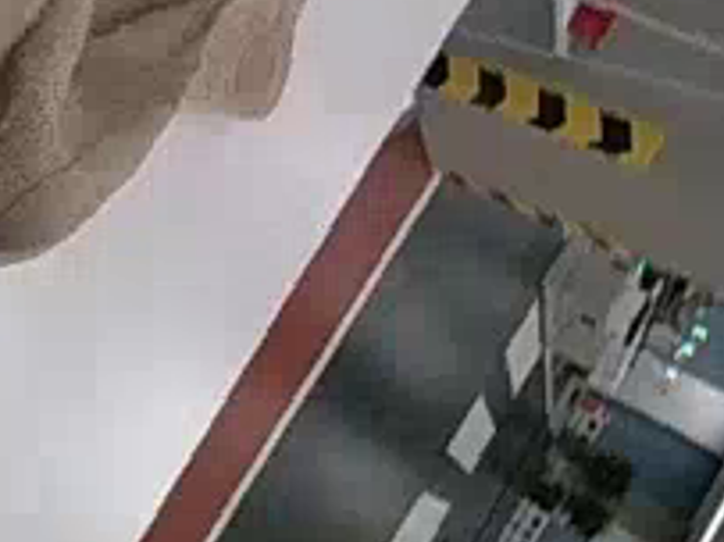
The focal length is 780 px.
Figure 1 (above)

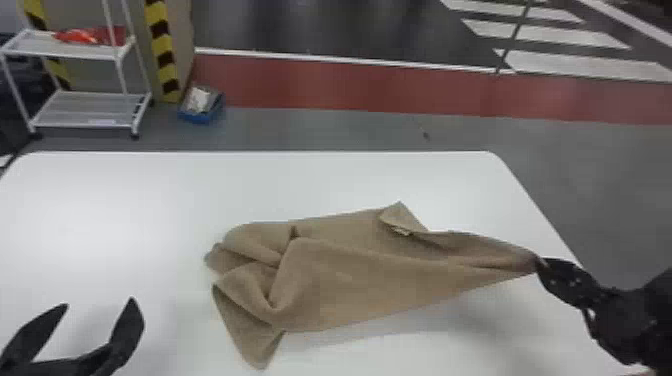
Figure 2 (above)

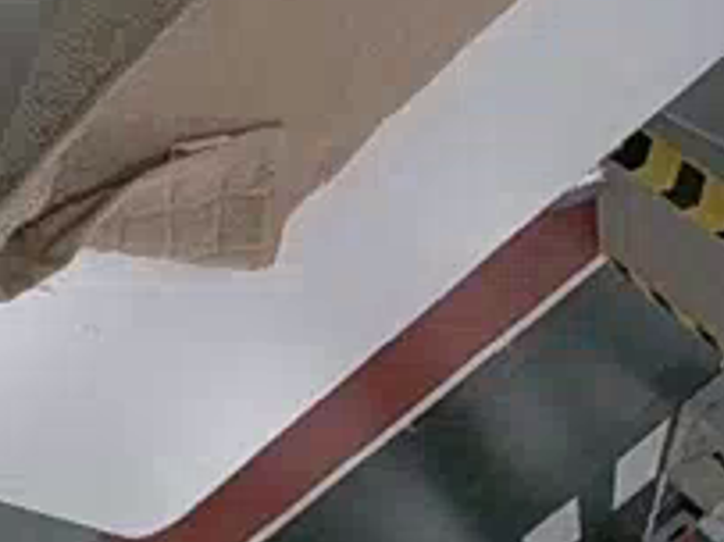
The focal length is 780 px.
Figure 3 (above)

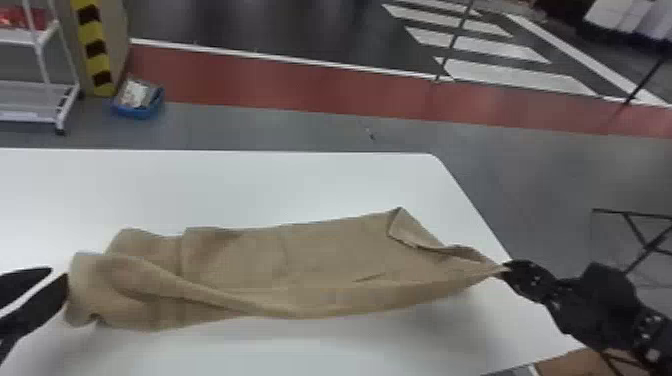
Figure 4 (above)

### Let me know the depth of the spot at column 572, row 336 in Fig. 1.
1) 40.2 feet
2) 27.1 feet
2

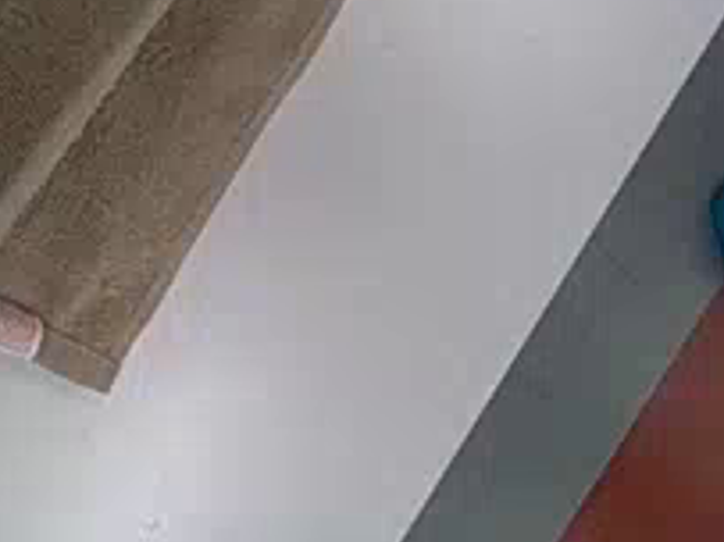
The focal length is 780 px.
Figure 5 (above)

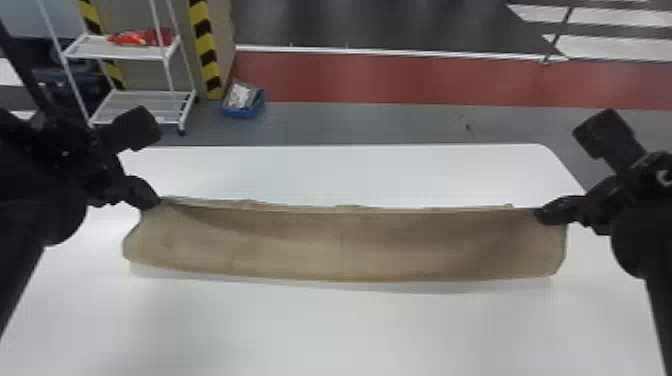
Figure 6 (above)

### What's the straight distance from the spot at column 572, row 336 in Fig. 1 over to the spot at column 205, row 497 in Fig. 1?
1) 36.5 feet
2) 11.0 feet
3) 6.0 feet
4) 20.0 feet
4

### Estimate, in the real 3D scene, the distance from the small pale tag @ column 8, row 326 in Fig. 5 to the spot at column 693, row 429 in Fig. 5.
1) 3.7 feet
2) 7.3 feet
2

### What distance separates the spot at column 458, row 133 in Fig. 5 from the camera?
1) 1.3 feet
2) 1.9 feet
1

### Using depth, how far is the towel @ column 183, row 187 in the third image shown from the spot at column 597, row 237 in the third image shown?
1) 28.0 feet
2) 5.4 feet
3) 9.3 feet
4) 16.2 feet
3

